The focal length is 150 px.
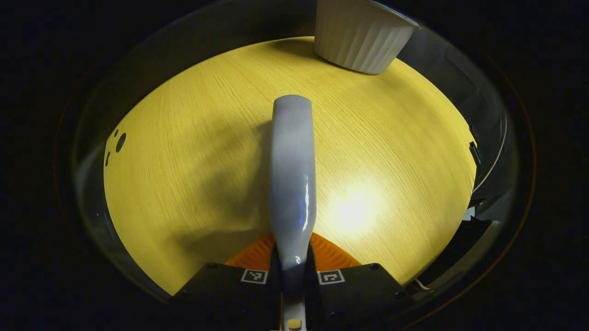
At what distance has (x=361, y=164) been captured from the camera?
0.549 ft

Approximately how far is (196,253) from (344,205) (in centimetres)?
20.3

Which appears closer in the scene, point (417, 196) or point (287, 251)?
point (287, 251)

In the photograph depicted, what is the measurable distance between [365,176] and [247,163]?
0.14m

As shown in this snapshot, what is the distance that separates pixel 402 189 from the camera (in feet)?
0.53

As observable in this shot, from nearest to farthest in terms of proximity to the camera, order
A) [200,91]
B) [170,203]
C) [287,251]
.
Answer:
1. [287,251]
2. [170,203]
3. [200,91]

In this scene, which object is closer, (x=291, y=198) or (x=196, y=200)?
(x=291, y=198)

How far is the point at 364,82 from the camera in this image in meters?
0.21

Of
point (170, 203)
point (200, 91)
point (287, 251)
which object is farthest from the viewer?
point (200, 91)

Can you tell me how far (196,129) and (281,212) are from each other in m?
0.18

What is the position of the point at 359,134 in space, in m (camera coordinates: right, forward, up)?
(0.087, 0.178, 0.052)

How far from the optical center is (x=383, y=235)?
0.477 feet

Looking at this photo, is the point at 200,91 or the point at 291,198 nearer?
the point at 291,198

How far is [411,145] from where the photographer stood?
0.18 metres

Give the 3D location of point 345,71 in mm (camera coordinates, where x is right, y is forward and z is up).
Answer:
(101, 214, 215)

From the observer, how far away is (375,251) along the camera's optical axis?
14.0 centimetres

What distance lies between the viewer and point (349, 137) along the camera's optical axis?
176 mm

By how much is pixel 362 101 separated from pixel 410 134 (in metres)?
0.10

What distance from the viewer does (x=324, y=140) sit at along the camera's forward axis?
173mm

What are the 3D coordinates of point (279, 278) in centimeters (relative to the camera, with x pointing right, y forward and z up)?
(-0.9, 6.9, -8.0)

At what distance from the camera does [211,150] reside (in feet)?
0.54

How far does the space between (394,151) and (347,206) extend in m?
0.12

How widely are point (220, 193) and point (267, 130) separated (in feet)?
0.34
